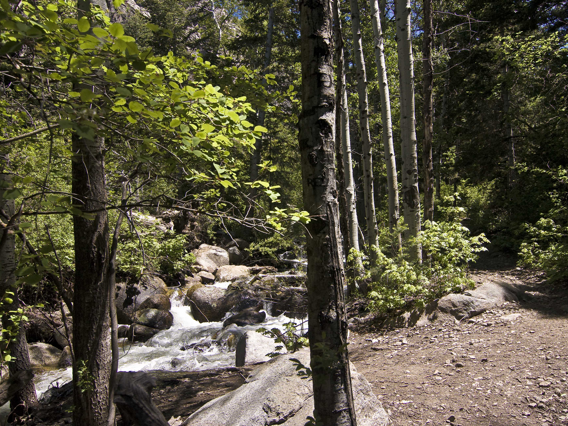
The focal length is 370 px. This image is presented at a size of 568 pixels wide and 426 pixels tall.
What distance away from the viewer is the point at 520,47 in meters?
10.3

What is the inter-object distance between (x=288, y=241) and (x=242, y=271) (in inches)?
107

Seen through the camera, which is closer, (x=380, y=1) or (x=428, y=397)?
(x=428, y=397)

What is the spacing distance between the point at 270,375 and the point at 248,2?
18.2 m

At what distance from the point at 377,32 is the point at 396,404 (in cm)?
757

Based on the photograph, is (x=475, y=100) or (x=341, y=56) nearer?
(x=341, y=56)

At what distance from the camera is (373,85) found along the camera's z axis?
56.3ft

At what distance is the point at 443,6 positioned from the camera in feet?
51.2

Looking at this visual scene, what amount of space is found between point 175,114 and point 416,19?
53.7ft

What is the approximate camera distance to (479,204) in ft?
59.1

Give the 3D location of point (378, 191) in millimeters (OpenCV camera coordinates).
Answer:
(5932, -1353, 22826)

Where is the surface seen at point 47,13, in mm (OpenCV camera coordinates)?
(-879, -743, 1404)

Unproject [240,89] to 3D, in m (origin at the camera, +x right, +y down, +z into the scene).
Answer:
(-0.37, -1.07, 3.20)

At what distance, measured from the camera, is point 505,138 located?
43.0ft

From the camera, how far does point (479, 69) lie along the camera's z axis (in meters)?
14.6

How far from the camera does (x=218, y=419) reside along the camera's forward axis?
3.61m

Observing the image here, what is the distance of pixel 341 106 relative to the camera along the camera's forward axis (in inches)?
340

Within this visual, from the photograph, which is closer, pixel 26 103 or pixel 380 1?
pixel 26 103

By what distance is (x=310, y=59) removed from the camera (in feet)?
6.71

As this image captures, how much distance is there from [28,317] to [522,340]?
7.50 m

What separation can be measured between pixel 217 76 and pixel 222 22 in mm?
21789

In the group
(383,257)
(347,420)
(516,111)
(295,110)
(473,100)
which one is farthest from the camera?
(473,100)

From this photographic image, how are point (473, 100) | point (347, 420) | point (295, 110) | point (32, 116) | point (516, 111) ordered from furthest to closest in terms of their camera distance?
point (473, 100) → point (516, 111) → point (295, 110) → point (32, 116) → point (347, 420)
